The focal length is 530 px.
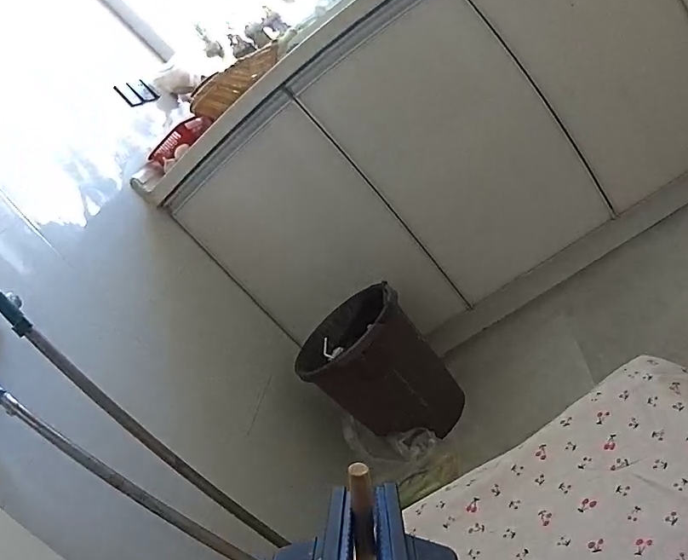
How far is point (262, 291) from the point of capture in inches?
49.37

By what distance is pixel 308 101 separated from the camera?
1.04m

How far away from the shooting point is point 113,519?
24.79 inches

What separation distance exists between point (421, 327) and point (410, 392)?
27.2 centimetres

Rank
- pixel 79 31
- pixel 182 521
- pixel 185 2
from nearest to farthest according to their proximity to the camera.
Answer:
1. pixel 182 521
2. pixel 79 31
3. pixel 185 2

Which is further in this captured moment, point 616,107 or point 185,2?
point 185,2

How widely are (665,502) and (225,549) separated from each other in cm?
53.8

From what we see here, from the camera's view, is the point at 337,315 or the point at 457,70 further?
the point at 337,315

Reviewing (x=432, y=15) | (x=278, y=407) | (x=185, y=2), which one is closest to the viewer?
(x=432, y=15)

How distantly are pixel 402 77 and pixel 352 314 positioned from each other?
52.5 cm

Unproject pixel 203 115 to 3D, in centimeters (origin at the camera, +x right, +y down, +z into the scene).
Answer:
(-33.7, -40.6, 120.0)

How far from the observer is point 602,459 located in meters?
0.41

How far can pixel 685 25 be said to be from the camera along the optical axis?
0.84 meters

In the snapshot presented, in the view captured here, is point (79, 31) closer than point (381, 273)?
No

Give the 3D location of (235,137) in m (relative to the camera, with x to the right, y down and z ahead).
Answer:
(-0.233, -0.312, 1.095)

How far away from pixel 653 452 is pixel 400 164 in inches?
32.04

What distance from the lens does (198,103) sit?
1184mm

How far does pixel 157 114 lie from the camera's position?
143.4 centimetres

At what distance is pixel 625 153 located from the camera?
993mm

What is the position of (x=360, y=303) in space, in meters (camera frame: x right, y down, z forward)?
(0.037, 0.051, 1.168)

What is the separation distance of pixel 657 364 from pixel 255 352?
86.6 centimetres

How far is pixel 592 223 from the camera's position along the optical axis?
3.535 feet

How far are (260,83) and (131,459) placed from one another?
0.76 meters
